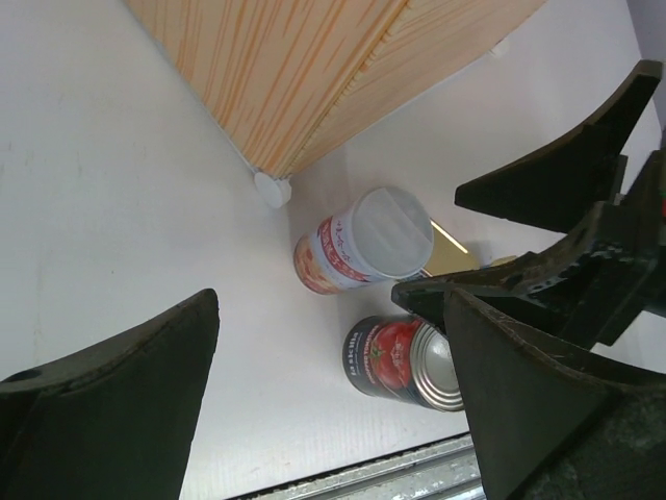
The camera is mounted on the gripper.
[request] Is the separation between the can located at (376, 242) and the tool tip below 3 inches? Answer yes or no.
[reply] No
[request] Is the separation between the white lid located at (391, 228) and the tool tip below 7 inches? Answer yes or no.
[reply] Yes
